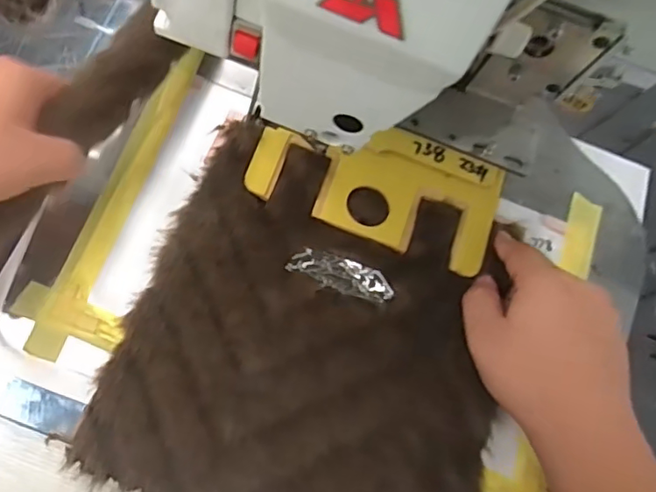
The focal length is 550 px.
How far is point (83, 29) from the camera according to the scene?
0.417 m

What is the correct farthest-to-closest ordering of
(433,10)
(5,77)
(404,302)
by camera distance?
(404,302) → (5,77) → (433,10)

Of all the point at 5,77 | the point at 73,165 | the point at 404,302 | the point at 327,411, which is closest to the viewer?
the point at 5,77

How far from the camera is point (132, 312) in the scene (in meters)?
0.356

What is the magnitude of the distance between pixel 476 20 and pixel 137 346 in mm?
259

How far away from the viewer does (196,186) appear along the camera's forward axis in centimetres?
39.0

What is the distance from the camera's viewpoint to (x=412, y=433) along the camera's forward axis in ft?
1.189

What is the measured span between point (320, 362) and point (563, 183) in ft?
0.841

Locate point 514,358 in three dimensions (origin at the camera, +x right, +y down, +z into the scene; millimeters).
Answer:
(111, 69, 357)

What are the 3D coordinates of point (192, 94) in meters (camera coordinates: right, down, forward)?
(-0.106, -0.117, 0.421)

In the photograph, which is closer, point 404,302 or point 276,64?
point 276,64

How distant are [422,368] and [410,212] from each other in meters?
0.115

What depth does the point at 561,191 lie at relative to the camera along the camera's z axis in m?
0.479

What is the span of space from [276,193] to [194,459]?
0.188 metres

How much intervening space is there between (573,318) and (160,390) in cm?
24.8

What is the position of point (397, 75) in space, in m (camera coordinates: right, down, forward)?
(0.031, -0.081, 0.272)

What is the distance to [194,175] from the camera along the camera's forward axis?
393 mm

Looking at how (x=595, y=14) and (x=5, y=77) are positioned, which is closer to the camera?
(x=5, y=77)

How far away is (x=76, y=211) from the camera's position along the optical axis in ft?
1.215

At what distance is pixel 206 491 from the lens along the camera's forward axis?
0.327 m

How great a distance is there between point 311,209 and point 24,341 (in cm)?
21.6

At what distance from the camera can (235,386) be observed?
0.348 meters
